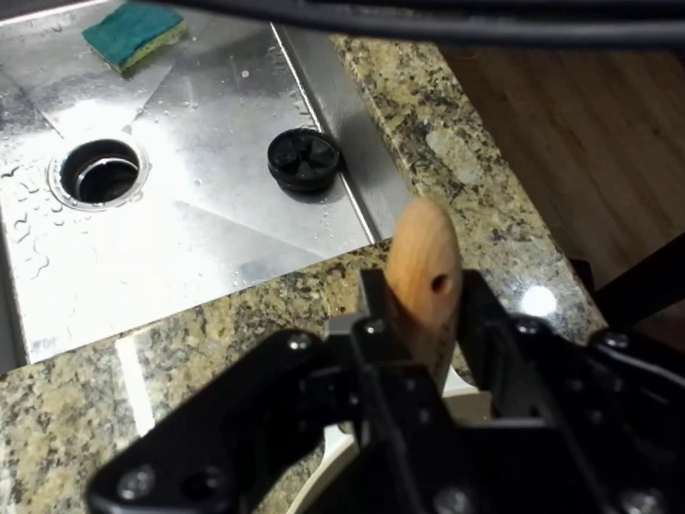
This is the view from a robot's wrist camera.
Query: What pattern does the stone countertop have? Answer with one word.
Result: Speckled
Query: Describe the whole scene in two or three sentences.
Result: A black robotic gripper holds a wooden handle with a hole near its end over a speckled stone countertop, with part of a white container below. Beside it is a wet stainless steel sink with an open drain, a black drain stopper and a green and yellow sponge. A dark wood-look floor is visible beyond the counter.
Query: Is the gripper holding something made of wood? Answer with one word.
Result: Yes
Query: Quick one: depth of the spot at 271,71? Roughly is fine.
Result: about 69 centimeters
